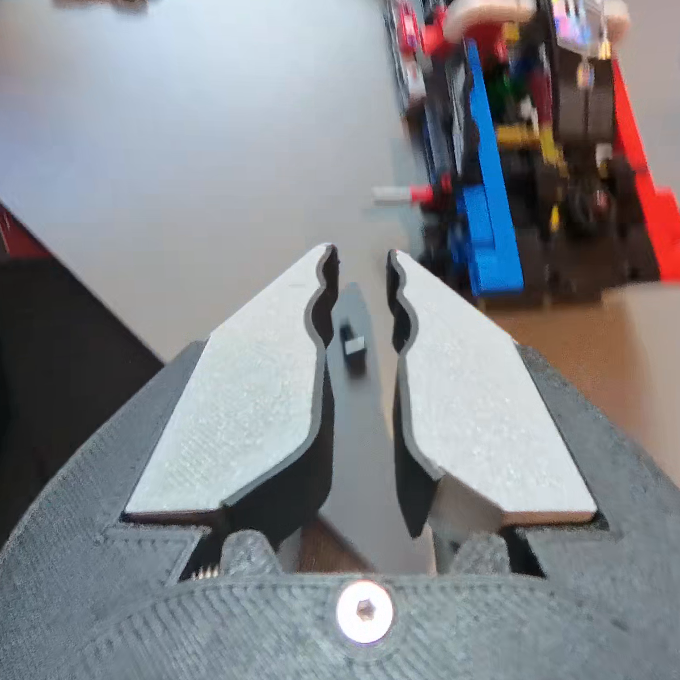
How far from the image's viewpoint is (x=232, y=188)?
7.58 inches

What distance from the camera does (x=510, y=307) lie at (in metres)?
0.199

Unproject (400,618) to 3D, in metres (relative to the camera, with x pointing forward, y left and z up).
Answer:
(0.053, -0.007, -0.029)

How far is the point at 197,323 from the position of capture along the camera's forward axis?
180 millimetres

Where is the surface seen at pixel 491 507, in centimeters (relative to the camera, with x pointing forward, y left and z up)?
(6.6, -2.2, -2.3)

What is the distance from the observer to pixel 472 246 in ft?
0.494

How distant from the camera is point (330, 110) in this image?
207 millimetres

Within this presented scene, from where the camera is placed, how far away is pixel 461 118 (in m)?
0.161

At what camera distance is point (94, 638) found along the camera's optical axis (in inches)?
2.07

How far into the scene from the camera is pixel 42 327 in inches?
10.69

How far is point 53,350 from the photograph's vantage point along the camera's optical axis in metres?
0.274
